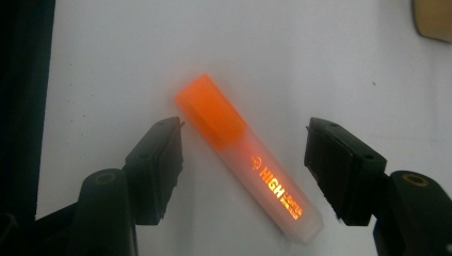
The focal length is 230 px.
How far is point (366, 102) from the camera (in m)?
0.174
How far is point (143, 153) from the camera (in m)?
0.073
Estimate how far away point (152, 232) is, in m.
0.130
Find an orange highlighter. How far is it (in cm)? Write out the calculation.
Pixel: (206, 107)
Edges: (189, 85), (313, 237)
Size in pixels = sqrt((313 - 189)^2 + (237 - 85)^2) = 196 px
True size ≈ 11.9 cm
Distance from the camera = focal length * true size / size in pixels = 230 * 11.9 / 196 = 14.0 cm
